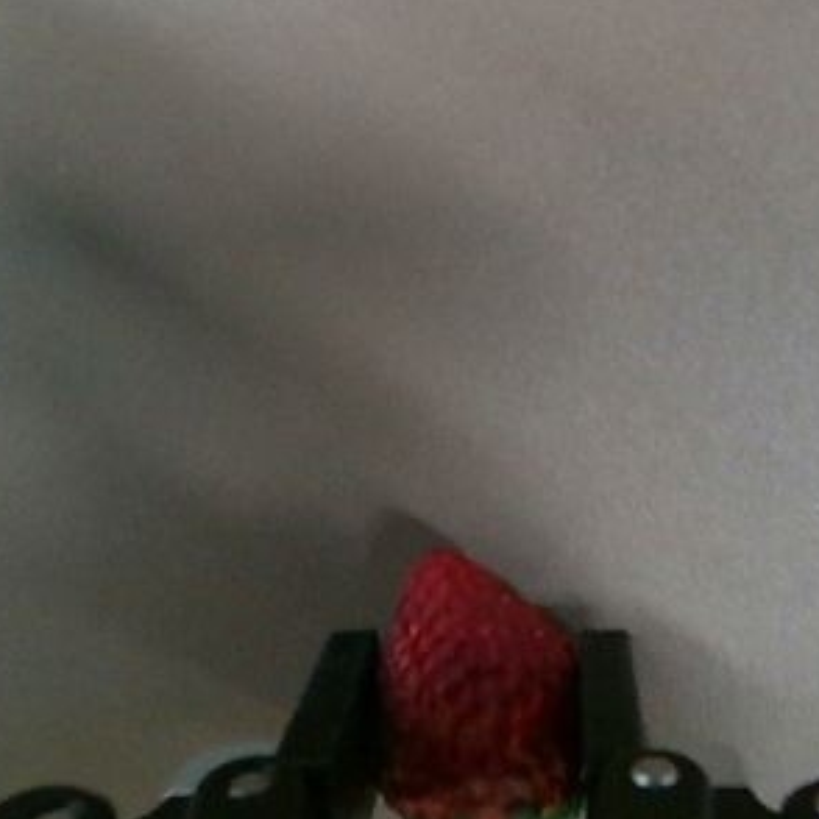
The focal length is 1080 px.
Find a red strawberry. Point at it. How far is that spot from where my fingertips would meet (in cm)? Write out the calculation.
Where the fingertips would meet: pixel (478, 692), depth ≈ 16.4 cm
Red strawberry: pixel (477, 664), depth ≈ 13.3 cm
Forward = object depth - fingertip depth = 13.3 - 16.4 = -3.1 cm
Right of the fingertips ≈ 0.2 cm
Down from the fingertips ≈ -1.5 cm
Straight-line distance = √(forward² + right² + down²) = √((-3.1)² + 0.2² + (-1.5)²) = 3.4 cm
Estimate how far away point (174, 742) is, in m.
0.163
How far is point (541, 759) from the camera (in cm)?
13.1
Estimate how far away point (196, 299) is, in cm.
16.9
